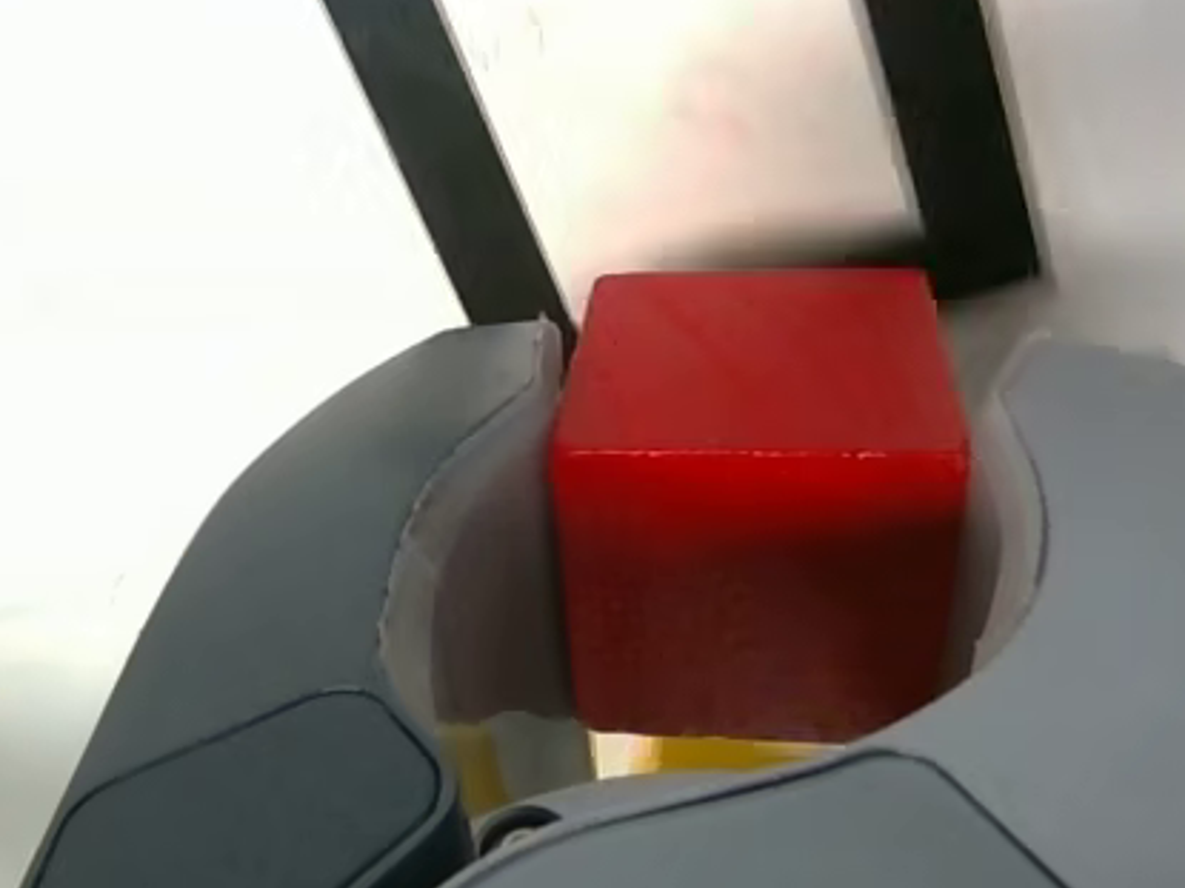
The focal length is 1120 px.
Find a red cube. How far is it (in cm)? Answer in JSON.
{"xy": [746, 563], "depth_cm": 11.4}
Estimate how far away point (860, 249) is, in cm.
18.9
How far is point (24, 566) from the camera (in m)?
0.245
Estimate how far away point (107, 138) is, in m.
0.196
